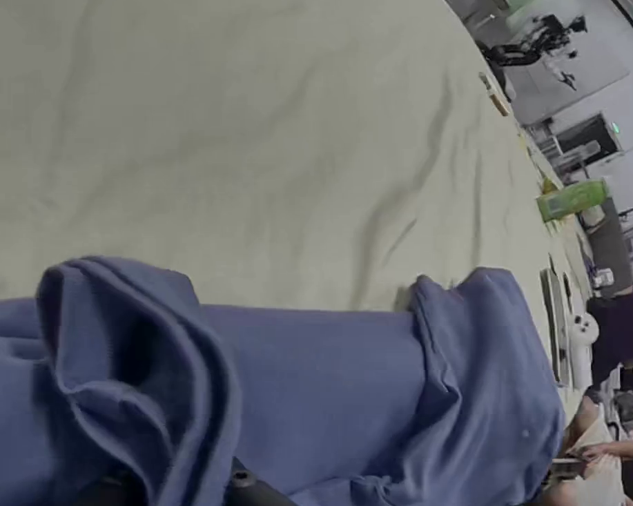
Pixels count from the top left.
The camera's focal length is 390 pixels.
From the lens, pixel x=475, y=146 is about 49cm away.
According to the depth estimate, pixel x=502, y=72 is 368cm from the camera.
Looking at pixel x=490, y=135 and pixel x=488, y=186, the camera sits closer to pixel x=488, y=186.
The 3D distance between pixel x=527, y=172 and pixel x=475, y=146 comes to 37cm.
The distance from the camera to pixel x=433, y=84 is 46cm.
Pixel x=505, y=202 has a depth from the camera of 50cm.
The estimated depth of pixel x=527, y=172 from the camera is 77cm.
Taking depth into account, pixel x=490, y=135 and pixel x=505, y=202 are 15cm apart.
